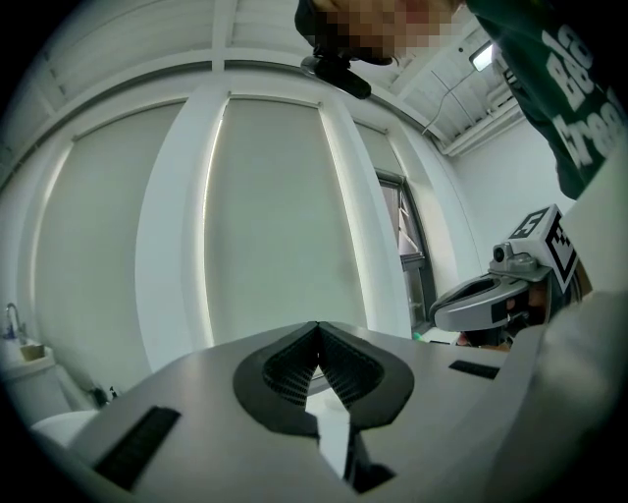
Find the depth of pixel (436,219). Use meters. That's 1.060 m.
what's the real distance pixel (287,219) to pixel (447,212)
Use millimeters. Just about 1384 mm.
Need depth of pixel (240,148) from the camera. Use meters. Depth: 0.693 m.
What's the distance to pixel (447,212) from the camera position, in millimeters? It's roughly 1051 mm from the lens.
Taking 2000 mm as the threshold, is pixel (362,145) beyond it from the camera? nope
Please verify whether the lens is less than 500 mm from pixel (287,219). nope
